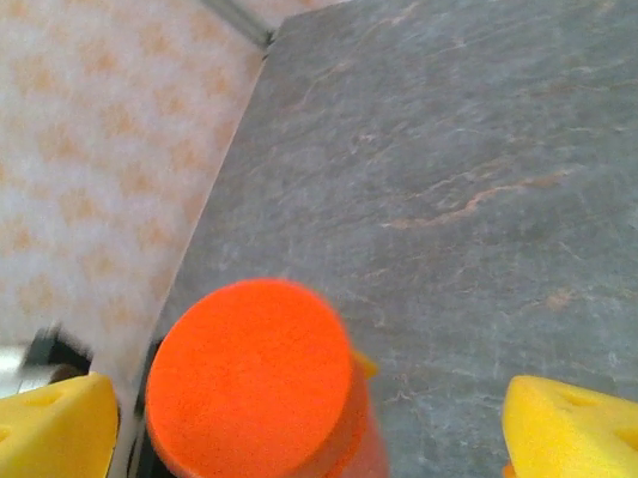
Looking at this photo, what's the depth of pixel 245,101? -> 85.2 cm
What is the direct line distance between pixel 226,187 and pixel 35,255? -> 29.4 cm
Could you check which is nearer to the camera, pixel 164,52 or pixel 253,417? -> pixel 253,417
